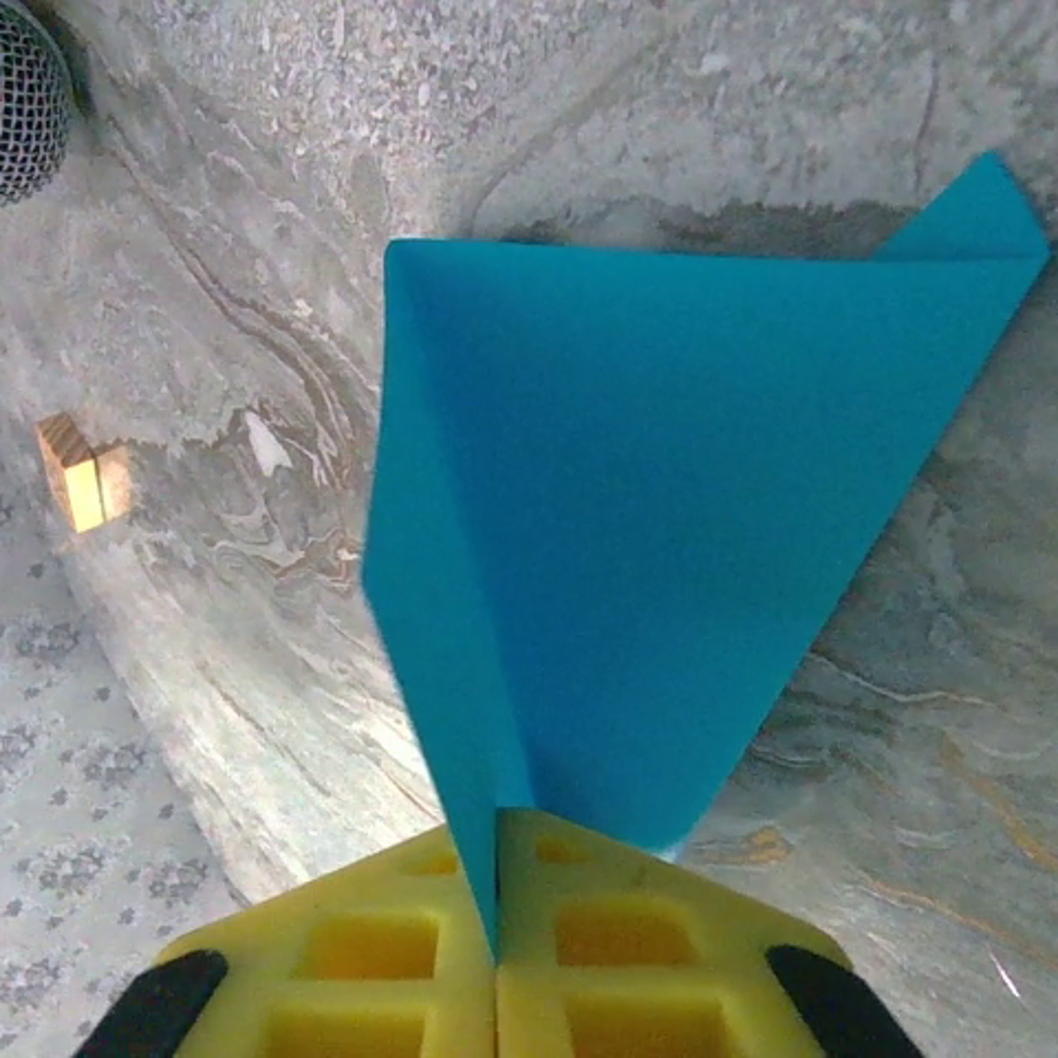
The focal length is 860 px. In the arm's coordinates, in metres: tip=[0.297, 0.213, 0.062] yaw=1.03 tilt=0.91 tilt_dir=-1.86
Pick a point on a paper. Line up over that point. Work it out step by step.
Paper: pixel (662, 508)
Going straight down, the gripper lands at: (715, 691)
Offset right in the picture: about -0.010 m
Offset up in the picture: about 0.024 m
Picture right, in the arm's axes = (cos(yaw), sin(yaw)) = (cos(1.03), sin(1.03)) = (0.515, 0.857)
Picture up, in the arm's axes = (-sin(yaw), cos(yaw)) = (-0.857, 0.515)
Move = offset right * picture right + offset up * picture up = -0.010 * (0.515, 0.857) + 0.024 * (-0.857, 0.515) = (-0.026, 0.004) m
New position = tip + move = (0.297, 0.213) + (-0.026, 0.004) = (0.271, 0.217) m
Distance to move = sqrt((-0.026)^2 + 0.004^2) = 0.026 m
Already lined up (within 0.02 m)? 0.026 >= 0.02, so no
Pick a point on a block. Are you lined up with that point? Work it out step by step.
Block: pixel (80, 472)
Going straight down, the gripper lands at: (715, 691)
Offset right in the picture: about -0.334 m
Offset up in the picture: about -0.126 m, after correcting for the viewing angle (in raw pixels, the point is above the landing spot)
Picture right, in the arm's axes = (cos(yaw), sin(yaw)) = (cos(1.03), sin(1.03)) = (0.515, 0.857)
Picture up, in the arm's axes = (-sin(yaw), cos(yaw)) = (-0.857, 0.515)
Move = offset right * picture right + offset up * picture up = -0.334 * (0.515, 0.857) + (-0.126) * (-0.857, 0.515) = (-0.064, -0.351) m
New position = tip + move = (0.297, 0.213) + (-0.064, -0.351) = (0.233, -0.138) m
Distance to move = sqrt((-0.064)^2 + (-0.351)^2) = 0.357 m
Lined up (within 0.02 m)? 0.357 >= 0.02, so no
